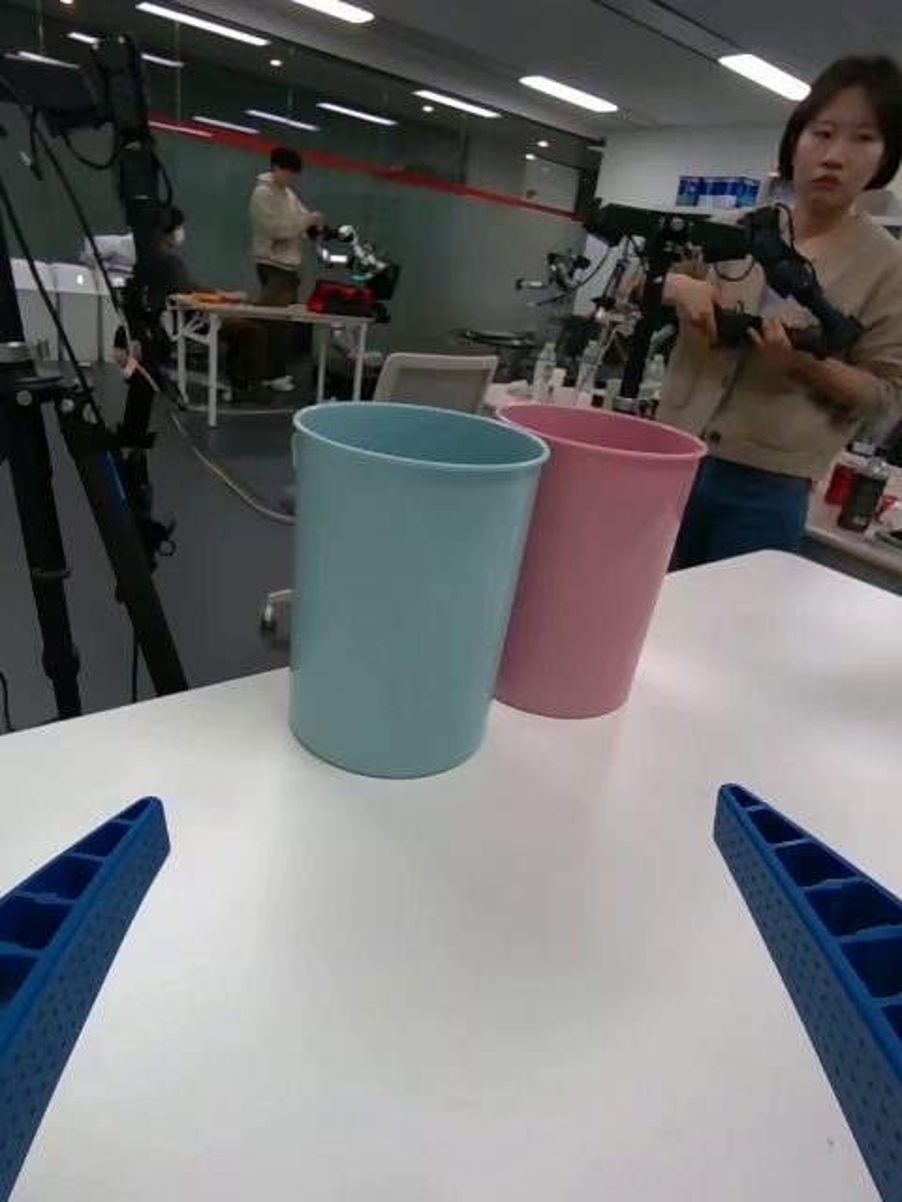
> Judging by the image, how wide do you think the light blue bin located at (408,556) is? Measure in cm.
12.9 cm
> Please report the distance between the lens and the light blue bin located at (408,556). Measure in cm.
38.3 cm
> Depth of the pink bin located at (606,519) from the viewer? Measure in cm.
47.7 cm
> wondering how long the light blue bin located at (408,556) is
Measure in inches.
9.6 in
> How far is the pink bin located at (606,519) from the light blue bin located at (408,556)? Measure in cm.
15.7 cm
